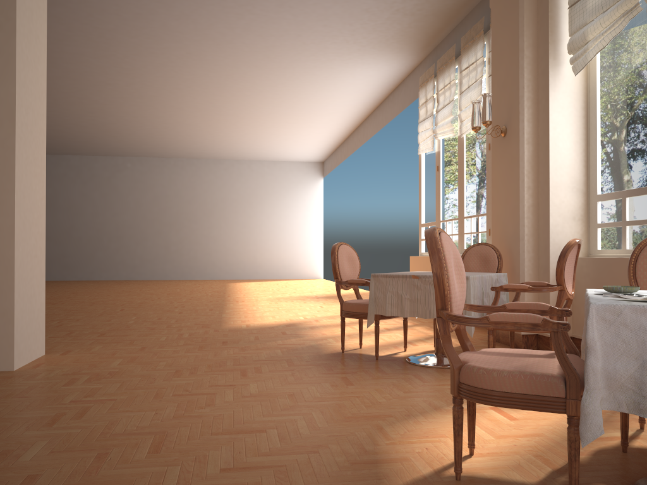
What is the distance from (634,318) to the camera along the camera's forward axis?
1573 millimetres

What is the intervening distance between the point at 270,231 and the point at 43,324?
14350 mm

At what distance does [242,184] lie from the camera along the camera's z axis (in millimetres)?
18728

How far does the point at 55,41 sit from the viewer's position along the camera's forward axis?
8371mm

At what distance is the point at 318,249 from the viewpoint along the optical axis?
19108mm

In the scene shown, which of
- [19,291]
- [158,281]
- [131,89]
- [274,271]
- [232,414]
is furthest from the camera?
[274,271]

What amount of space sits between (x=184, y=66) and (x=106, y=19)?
1.99 m

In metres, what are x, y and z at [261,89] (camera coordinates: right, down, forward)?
(-1.18, -3.07, 10.76)

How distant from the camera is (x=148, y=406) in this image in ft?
9.91

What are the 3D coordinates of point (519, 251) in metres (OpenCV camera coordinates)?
(1.70, 0.02, 4.87)

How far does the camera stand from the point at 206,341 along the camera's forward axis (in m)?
5.30

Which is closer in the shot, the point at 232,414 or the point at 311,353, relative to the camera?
the point at 232,414

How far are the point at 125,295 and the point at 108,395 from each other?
8568 millimetres

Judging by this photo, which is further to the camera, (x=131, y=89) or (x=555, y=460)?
(x=131, y=89)

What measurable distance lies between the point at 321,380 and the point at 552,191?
256 cm

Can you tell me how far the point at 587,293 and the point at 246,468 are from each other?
1.45m

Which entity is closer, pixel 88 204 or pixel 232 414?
pixel 232 414

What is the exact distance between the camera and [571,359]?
2.08 metres

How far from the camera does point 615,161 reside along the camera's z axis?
14.4 feet

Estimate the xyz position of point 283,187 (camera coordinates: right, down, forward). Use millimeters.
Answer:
(-1357, -2100, 18945)

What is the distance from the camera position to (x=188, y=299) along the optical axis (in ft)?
34.1

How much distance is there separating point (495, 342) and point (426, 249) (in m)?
3.90

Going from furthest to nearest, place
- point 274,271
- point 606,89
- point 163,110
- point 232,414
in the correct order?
point 274,271 > point 163,110 > point 606,89 > point 232,414
